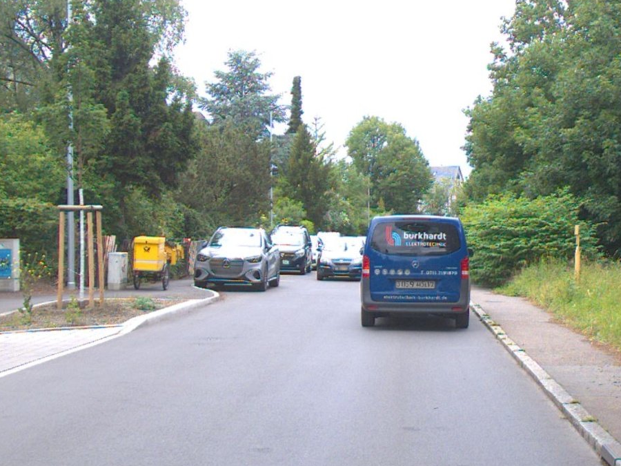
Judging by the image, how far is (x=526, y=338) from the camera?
16431 mm

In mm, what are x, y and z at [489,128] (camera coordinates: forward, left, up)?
(45014, -7310, 4056)

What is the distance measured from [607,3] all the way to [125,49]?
1760cm

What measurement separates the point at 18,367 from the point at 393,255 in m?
6.84

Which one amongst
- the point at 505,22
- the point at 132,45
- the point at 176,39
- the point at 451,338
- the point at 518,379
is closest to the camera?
the point at 518,379

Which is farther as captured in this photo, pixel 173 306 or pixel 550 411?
pixel 173 306

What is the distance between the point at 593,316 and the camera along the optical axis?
1775 centimetres

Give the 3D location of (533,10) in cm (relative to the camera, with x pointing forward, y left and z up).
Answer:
(6499, -1318, 1256)

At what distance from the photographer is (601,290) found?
21959mm

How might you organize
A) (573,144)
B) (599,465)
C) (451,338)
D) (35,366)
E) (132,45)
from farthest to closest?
1. (573,144)
2. (132,45)
3. (451,338)
4. (35,366)
5. (599,465)

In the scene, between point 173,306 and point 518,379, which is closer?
point 518,379

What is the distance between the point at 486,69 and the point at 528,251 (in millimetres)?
37514

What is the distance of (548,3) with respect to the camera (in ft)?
207

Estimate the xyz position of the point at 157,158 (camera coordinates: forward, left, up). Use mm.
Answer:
(30802, 4128, 1923)

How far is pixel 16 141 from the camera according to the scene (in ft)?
90.4

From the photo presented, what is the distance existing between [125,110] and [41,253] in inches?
171

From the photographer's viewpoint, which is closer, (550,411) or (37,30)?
(550,411)

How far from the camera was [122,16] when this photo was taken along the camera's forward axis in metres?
31.0

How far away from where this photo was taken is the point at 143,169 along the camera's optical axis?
3029 centimetres

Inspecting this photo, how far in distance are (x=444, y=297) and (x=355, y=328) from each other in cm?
173

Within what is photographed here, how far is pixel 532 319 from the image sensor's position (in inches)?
797

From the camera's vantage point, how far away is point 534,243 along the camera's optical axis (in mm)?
30778

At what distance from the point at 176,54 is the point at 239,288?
9357mm
